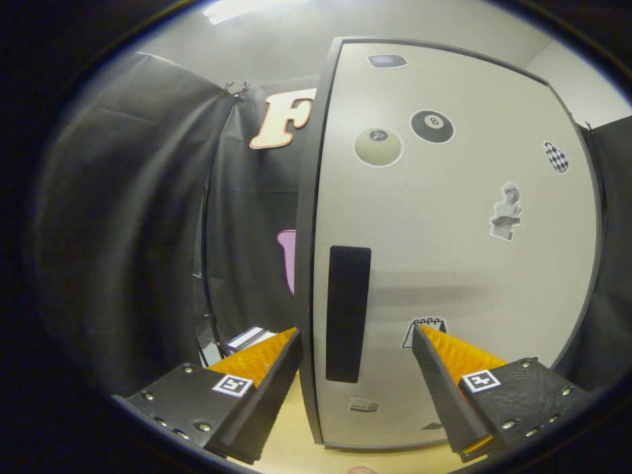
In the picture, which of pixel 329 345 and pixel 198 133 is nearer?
pixel 329 345

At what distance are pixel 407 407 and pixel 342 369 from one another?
104 mm

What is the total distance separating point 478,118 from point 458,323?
0.756 feet

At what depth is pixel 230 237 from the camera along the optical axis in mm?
757

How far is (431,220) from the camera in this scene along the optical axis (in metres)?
0.154

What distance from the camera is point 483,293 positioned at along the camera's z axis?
0.457 ft

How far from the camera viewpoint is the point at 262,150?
2.466ft

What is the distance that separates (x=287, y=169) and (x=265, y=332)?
0.591 meters

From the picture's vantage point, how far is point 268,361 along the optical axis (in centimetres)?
9.7

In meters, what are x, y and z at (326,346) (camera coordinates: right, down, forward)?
(0.005, 0.111, 0.173)

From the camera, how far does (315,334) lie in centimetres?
17.6

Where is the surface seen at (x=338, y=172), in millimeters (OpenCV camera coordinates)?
(17, -62, 176)

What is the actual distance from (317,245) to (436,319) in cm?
12.3

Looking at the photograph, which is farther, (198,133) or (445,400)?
(198,133)

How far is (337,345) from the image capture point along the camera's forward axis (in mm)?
170

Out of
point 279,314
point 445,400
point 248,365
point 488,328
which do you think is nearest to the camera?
point 445,400

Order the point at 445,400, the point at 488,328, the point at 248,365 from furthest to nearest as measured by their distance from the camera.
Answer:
the point at 488,328 → the point at 248,365 → the point at 445,400

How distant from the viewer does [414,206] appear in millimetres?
158

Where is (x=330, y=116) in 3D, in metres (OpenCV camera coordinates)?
(0.008, -0.131, 0.181)

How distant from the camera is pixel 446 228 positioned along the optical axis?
0.151 metres

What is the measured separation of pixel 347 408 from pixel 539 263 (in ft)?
0.888

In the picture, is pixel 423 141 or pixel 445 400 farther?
pixel 423 141

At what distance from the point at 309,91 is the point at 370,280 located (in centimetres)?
91.9
